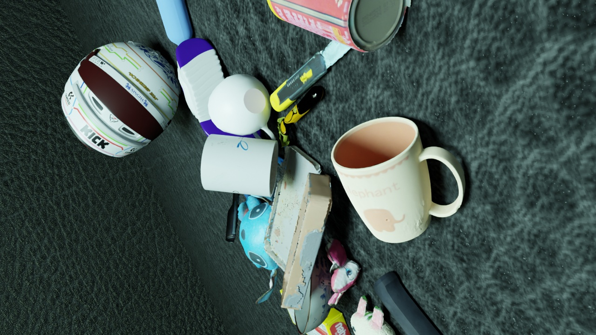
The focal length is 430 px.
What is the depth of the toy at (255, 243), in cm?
83.5
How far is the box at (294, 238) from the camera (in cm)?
64.0
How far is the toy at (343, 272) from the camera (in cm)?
64.0
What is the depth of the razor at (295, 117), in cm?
57.1
